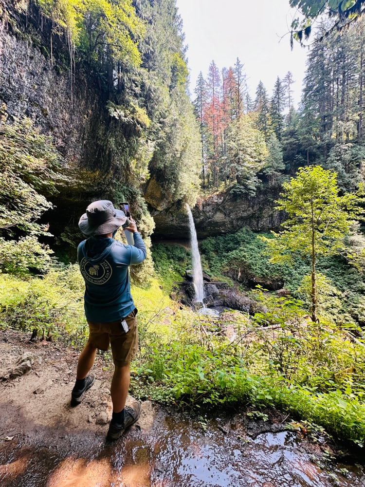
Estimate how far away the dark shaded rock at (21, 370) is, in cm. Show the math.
Endpoints: (9, 377), (31, 363)
Real size ≈ 33.4 cm
Size in the image = sqrt((31 - 9)^2 + (377 - 363)^2) = 26 px
Focal length ≈ 190 px
Depth = focal length * real size / size in the image = 190 * 33.4 / 26 = 244.1 cm
